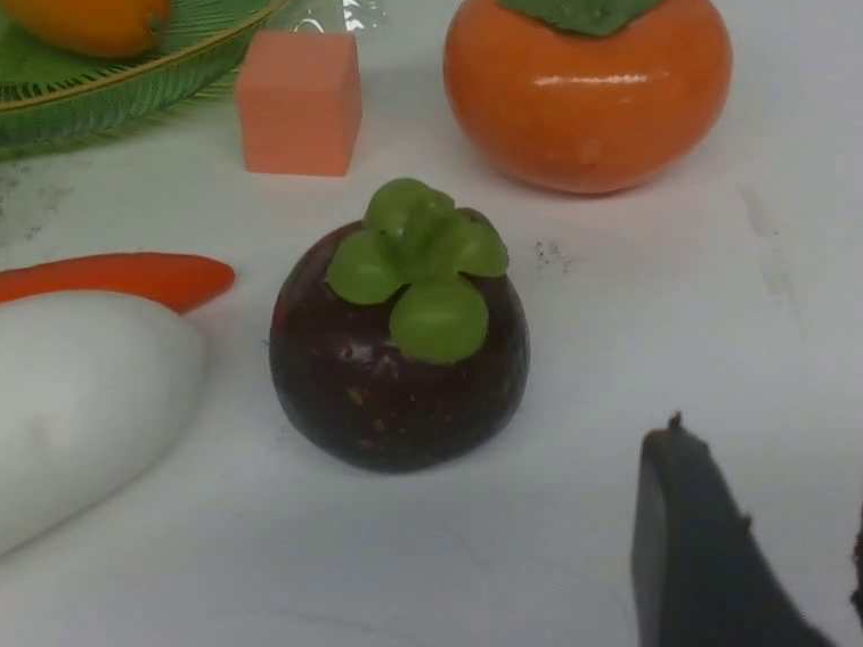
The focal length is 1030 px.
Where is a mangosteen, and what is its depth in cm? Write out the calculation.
Location: (399, 329)
Edges: (299, 431), (506, 251)
Size in pixels = sqrt((506 - 299)**2 + (431 - 251)**2) = 274 px
Actual size ~ 6.4 cm
Depth = focal length * actual size / size in pixels = 1030 * 6.4 / 274 = 24.1 cm
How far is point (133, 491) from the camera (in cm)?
25.7
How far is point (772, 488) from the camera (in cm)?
24.9
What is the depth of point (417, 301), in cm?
22.2
